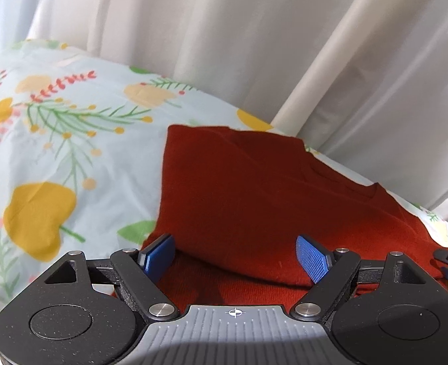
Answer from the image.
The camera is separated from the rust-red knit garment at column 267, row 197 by 0.260 metres.
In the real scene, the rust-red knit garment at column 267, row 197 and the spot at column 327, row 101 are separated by 0.231 metres, point to point.
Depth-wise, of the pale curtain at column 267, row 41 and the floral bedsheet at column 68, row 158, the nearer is the floral bedsheet.
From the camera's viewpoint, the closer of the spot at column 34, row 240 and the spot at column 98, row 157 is the spot at column 34, row 240.
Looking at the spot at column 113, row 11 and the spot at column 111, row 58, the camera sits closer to the spot at column 113, row 11.
